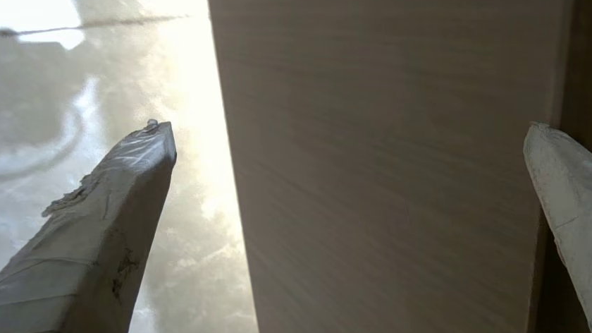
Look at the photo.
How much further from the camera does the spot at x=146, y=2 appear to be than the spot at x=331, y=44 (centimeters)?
~28.5 centimetres
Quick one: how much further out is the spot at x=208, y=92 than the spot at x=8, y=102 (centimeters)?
~9.1 centimetres
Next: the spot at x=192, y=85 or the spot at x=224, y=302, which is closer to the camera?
The spot at x=192, y=85
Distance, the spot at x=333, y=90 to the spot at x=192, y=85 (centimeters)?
~35.4 centimetres
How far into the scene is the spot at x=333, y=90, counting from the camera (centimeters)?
~20.2 centimetres
